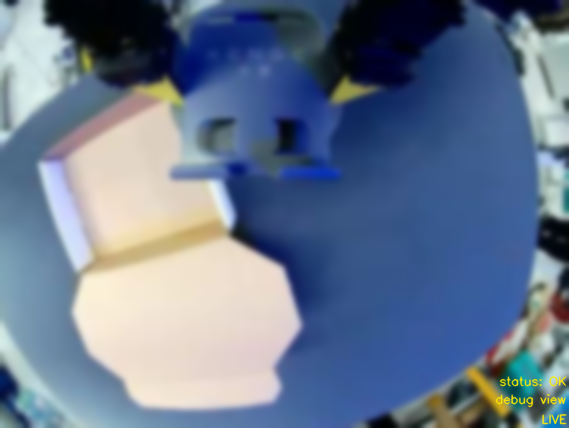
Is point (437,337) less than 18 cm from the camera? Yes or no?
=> No.
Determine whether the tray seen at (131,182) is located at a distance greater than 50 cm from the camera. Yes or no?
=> No.
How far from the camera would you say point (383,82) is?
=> 7.5 cm.
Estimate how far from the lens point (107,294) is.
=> 20.2 cm.
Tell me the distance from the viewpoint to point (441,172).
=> 25.3 cm.
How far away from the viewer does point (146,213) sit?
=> 23.5 cm.
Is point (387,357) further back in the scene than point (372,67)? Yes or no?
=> Yes.
